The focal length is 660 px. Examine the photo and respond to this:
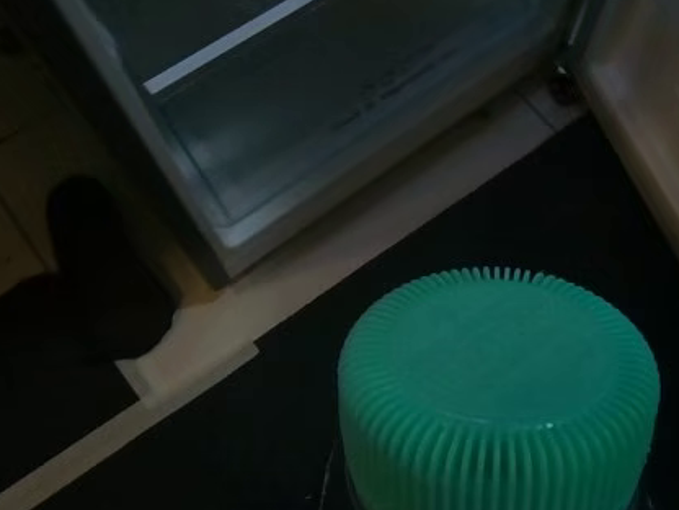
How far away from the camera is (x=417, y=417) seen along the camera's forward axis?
0.06m

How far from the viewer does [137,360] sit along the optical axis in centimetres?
60.0

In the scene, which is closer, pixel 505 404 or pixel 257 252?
pixel 505 404

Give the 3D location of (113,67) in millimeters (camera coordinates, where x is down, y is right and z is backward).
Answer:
(-85, -103, -323)

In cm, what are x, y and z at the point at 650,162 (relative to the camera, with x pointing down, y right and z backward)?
(-8.1, 27.2, -56.1)

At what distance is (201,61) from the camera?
1.206ft

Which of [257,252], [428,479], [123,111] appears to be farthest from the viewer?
[257,252]

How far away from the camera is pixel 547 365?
65 mm

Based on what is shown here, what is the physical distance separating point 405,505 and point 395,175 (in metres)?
0.58

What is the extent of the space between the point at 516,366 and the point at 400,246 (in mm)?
555

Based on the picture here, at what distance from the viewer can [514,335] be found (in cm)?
6.8

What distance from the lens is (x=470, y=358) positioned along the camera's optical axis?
0.07m

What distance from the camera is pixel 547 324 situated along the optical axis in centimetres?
7.0

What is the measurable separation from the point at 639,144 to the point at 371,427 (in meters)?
0.58

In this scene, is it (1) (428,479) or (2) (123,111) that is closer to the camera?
(1) (428,479)

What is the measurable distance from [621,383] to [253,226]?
513 millimetres

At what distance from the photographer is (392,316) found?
0.237 feet

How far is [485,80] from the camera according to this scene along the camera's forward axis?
0.59 m

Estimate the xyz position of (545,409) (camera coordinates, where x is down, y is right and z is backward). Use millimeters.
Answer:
(14, 19, -59)

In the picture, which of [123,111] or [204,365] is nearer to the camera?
[123,111]

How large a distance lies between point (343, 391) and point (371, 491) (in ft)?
0.03

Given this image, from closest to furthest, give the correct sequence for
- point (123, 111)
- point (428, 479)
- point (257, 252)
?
point (428, 479), point (123, 111), point (257, 252)
